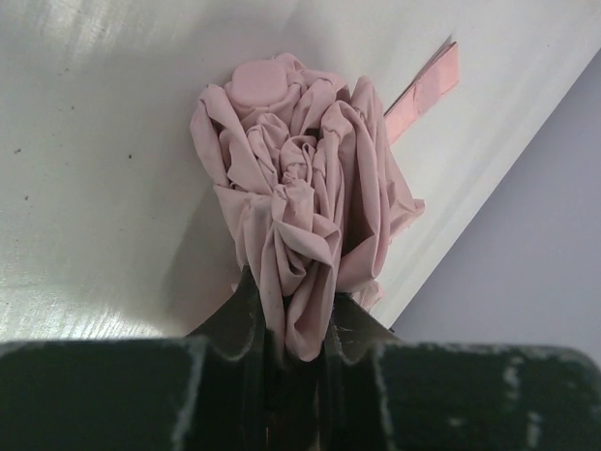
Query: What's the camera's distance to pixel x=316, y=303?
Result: 0.093 metres.
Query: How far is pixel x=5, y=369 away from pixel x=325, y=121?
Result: Approximately 0.093 metres.
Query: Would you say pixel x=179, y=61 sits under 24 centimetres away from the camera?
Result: yes
